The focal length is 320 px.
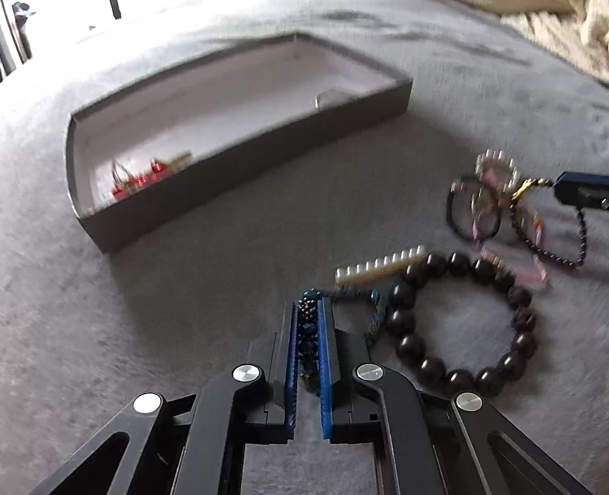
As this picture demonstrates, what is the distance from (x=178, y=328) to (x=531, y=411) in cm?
18.2

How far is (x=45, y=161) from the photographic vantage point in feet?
0.860

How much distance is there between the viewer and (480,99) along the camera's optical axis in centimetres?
29.9

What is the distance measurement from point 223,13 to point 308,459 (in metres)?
0.768

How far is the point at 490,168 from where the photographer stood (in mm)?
226

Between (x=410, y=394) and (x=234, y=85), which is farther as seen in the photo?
(x=234, y=85)

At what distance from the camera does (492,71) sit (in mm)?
363

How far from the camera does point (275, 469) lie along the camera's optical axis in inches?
4.30

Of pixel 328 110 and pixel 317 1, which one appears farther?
pixel 317 1

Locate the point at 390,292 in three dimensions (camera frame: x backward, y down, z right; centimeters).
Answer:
(-16.3, 2.4, 4.5)

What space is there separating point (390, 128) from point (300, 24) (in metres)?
0.352

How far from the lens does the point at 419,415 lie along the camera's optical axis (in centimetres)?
6.2

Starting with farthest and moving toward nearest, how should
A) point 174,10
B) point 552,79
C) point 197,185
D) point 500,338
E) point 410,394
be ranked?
1. point 174,10
2. point 552,79
3. point 197,185
4. point 500,338
5. point 410,394

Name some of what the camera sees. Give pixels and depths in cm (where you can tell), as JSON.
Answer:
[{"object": "thin ring", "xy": [331, 100]}, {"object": "grey box", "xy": [244, 159], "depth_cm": 20.5}, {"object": "large black bead bracelet", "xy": [461, 321]}, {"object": "pearl hair clip", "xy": [380, 266], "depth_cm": 17.3}, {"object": "blue beaded bracelet", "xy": [307, 331]}]

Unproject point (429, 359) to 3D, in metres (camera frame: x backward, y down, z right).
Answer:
(-0.131, 0.051, 0.056)

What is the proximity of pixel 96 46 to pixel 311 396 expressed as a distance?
832 millimetres

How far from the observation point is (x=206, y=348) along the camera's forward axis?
5.87 inches

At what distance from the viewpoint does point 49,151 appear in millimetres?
274
